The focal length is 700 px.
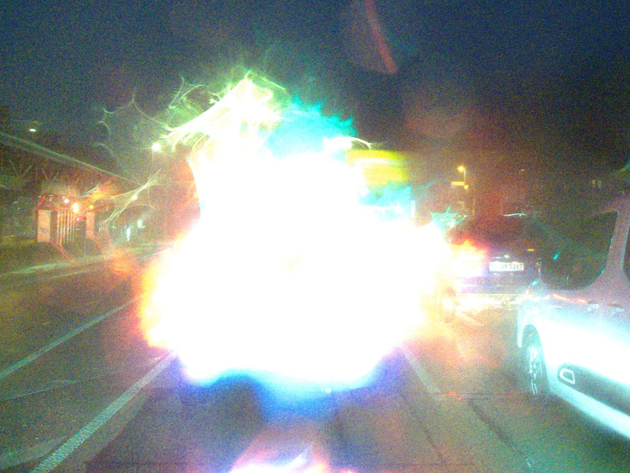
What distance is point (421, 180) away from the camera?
49.3 meters

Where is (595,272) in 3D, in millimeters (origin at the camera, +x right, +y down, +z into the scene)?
(2036, 247, 5045)

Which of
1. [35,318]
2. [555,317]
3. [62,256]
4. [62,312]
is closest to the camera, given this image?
[555,317]

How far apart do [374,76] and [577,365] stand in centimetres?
4520

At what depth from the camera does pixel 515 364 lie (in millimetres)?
7958

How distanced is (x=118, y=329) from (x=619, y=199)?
7542mm

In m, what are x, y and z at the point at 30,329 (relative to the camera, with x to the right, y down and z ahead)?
(-4.15, 1.29, 10.30)

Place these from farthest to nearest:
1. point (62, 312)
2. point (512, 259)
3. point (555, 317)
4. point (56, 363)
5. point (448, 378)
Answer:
1. point (62, 312)
2. point (512, 259)
3. point (56, 363)
4. point (448, 378)
5. point (555, 317)

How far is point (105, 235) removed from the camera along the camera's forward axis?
42.7 m

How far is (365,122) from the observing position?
49354mm

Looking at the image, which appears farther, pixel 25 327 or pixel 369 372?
pixel 25 327

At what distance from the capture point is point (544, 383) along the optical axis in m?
6.10

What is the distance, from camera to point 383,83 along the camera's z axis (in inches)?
1924

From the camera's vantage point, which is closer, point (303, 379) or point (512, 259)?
point (303, 379)

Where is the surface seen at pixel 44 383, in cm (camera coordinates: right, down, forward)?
(-265, 136, 693)

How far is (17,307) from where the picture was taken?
13.0 m

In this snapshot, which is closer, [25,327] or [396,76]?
[25,327]

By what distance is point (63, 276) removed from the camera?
68.7ft

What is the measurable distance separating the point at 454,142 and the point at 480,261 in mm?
39315

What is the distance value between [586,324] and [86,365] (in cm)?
522

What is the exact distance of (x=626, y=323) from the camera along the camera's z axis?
4.38 meters

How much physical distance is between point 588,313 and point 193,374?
2966 millimetres

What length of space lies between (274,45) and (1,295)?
40.0ft
